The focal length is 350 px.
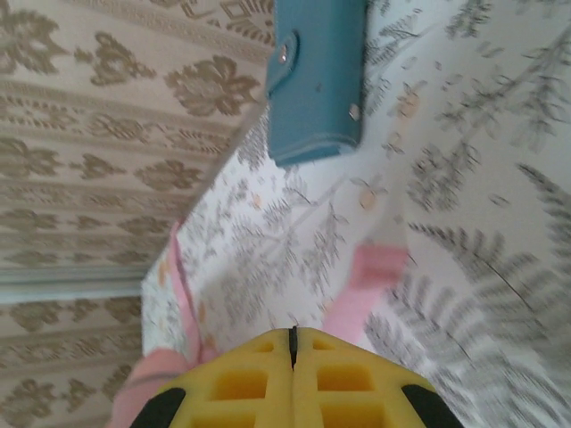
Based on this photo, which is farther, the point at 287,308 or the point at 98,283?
the point at 98,283

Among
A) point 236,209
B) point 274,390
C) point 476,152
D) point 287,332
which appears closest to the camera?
point 274,390

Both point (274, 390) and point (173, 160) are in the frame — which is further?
point (173, 160)

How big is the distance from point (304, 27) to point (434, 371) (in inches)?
6.41

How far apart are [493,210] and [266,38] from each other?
19.2cm

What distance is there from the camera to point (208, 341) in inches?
12.24

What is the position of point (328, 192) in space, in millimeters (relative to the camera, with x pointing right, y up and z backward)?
(21, 11, -178)

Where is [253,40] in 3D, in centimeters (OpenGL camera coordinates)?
(-2.3, 11.8, -23.6)

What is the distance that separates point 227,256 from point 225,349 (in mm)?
75

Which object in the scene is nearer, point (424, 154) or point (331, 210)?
point (424, 154)

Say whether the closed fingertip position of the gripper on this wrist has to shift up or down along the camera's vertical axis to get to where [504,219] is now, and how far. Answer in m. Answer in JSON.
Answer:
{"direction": "up", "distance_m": 0.034}

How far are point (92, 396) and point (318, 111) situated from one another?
62.8 cm

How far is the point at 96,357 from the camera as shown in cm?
58.9

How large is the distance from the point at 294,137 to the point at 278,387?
0.136m

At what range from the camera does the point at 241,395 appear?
71mm

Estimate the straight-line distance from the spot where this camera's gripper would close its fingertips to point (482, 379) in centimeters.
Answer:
6.3

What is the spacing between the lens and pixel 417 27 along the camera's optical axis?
5.33 inches

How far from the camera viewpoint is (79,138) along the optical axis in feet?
0.976

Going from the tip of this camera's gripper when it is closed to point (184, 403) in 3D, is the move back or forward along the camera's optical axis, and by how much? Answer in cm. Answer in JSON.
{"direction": "back", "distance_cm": 3.6}

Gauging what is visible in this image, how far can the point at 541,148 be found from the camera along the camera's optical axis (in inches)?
3.82

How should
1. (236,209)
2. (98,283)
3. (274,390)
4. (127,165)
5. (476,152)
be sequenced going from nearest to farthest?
(274,390) < (476,152) < (236,209) < (127,165) < (98,283)

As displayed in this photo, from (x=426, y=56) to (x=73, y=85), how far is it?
9.26 inches

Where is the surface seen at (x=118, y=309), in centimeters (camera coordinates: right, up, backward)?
(-31.2, -17.7, -63.6)

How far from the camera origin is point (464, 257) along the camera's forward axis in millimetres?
114

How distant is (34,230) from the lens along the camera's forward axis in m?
0.441

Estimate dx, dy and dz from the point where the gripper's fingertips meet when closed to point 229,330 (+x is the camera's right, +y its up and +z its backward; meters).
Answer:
(-0.047, -0.056, -0.180)

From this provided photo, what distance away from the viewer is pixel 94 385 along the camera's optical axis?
57.0 centimetres
